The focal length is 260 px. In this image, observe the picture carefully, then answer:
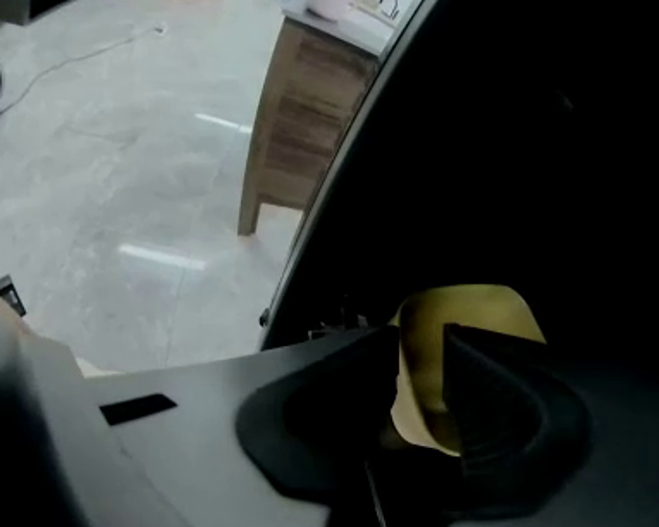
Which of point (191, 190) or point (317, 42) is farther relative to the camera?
point (191, 190)

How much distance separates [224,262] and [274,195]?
370 mm

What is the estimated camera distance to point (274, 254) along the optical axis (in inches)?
46.79

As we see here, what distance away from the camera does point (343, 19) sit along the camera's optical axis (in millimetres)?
477

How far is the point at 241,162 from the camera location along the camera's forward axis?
1.339m

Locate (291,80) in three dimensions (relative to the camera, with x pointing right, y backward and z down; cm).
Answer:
(-11.6, -53.8, -41.9)

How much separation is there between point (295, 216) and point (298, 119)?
0.688 metres

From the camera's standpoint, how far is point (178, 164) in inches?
47.56

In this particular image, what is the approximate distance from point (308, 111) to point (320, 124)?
0.053 metres

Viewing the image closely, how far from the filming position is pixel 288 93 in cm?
57.2

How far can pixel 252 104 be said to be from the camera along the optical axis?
61.39 inches

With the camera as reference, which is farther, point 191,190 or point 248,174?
point 191,190

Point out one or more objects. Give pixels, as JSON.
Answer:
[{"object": "pale yellow container", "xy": [470, 317]}]

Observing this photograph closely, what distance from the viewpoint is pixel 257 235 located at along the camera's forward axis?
3.937ft

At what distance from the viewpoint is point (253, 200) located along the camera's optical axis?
0.960 metres

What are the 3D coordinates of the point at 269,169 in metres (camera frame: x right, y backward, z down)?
(-0.201, -0.815, -0.285)

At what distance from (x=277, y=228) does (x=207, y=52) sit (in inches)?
66.70

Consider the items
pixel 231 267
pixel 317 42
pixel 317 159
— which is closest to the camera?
pixel 317 42
